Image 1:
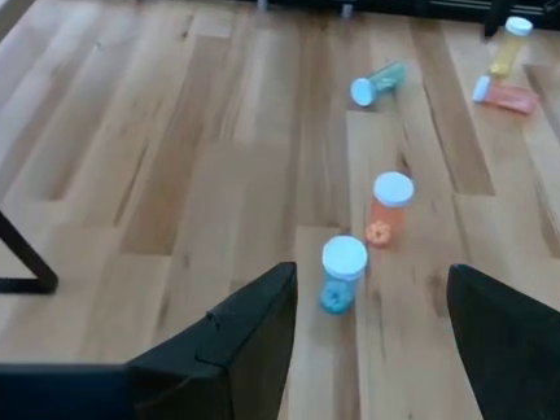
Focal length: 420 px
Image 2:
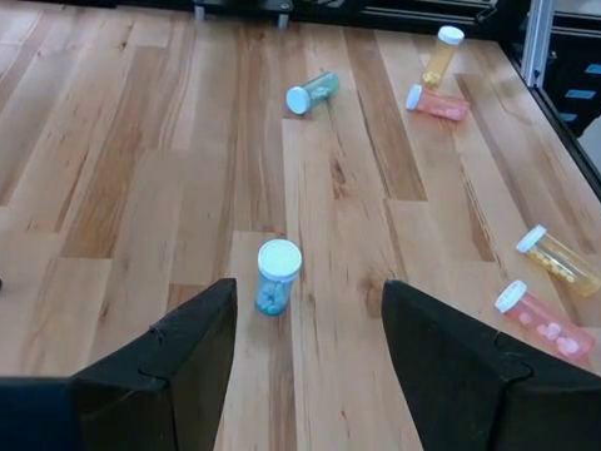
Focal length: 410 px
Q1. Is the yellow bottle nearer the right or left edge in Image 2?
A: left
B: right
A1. B

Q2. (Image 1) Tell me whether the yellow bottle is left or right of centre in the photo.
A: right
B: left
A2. A

